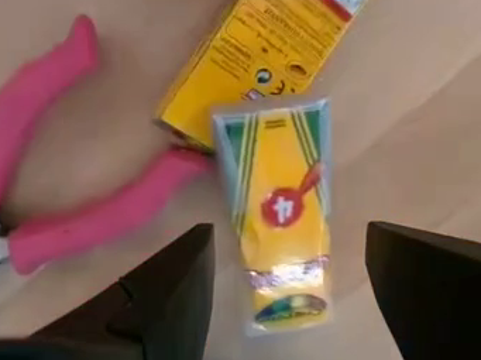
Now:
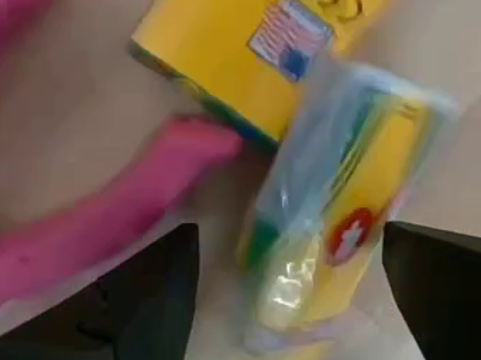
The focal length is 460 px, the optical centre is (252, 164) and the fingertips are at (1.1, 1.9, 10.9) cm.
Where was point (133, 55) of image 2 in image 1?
[158, 124]
